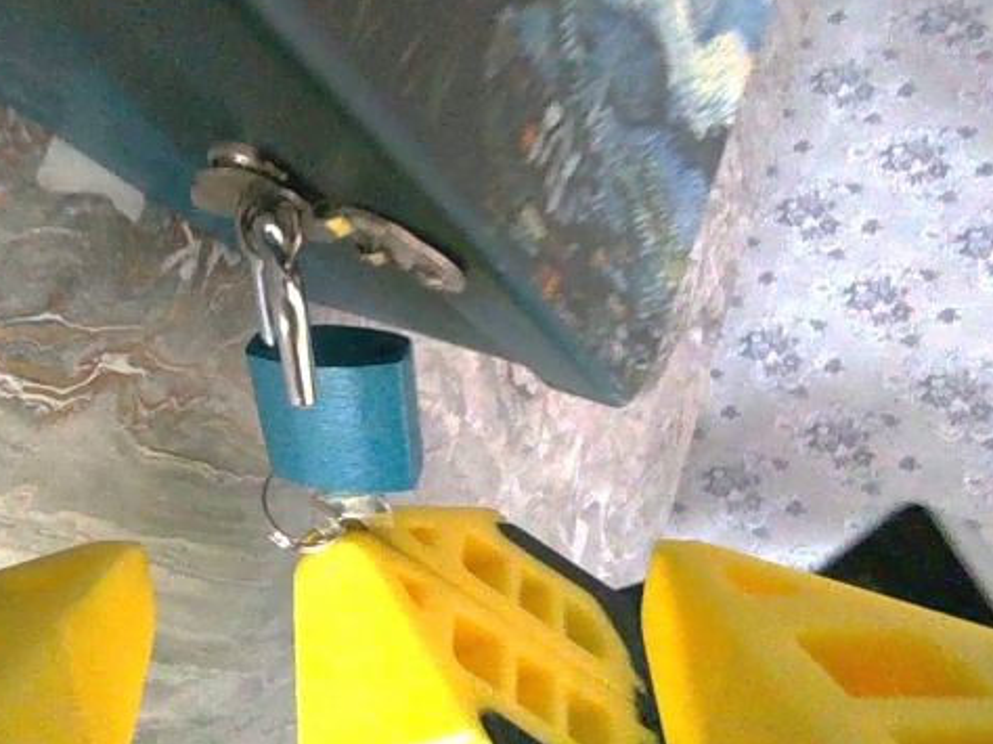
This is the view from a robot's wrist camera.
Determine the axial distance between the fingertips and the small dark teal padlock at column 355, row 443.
Approx. 3.0 cm
